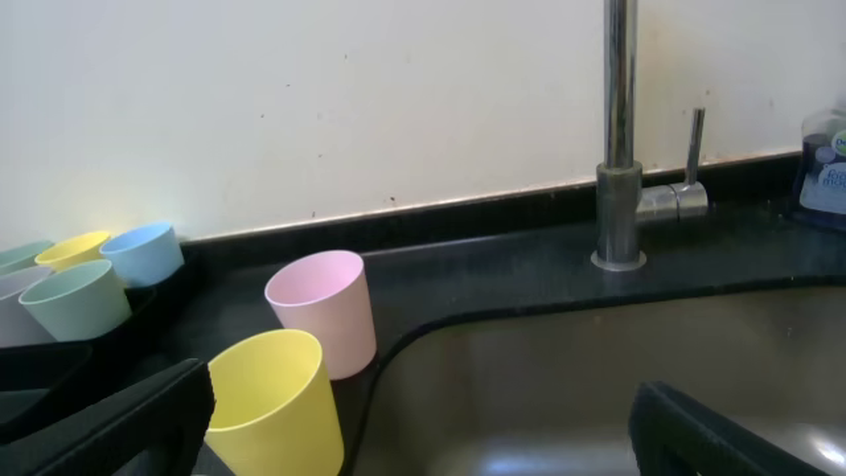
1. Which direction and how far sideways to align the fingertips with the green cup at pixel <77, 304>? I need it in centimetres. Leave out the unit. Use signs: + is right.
-32.3
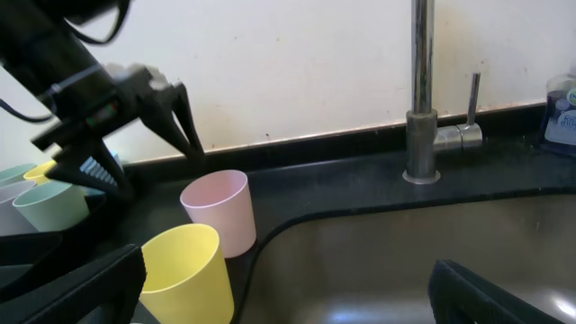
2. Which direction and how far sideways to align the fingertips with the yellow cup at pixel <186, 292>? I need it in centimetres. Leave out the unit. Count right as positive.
-7.6
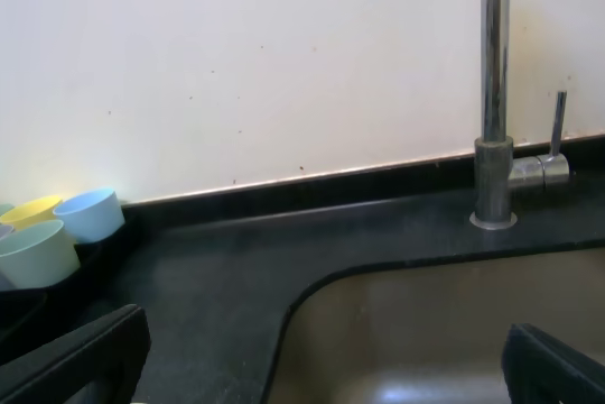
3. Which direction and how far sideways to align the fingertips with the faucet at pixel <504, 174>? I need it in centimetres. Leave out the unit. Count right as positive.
+18.0
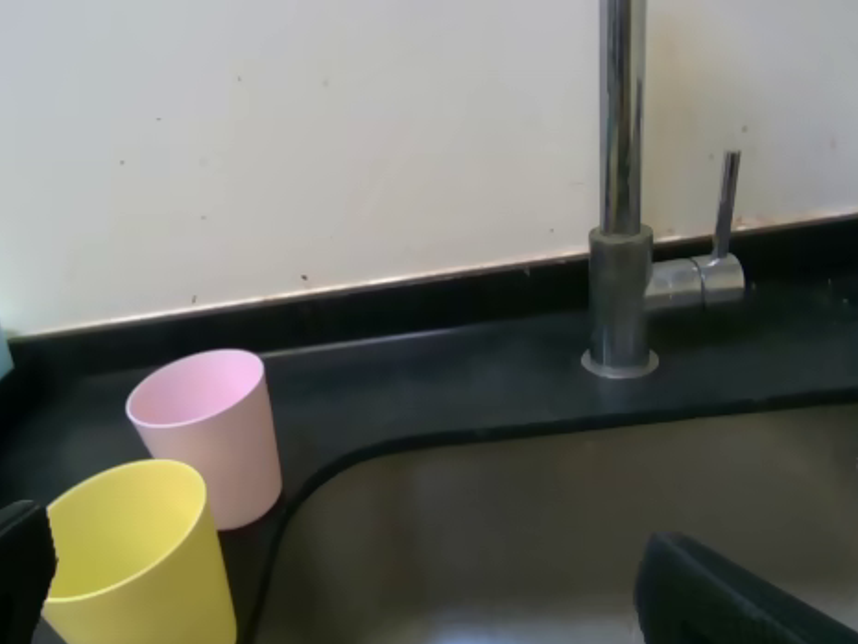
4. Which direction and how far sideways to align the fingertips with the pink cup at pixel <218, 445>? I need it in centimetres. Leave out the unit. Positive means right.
-6.8
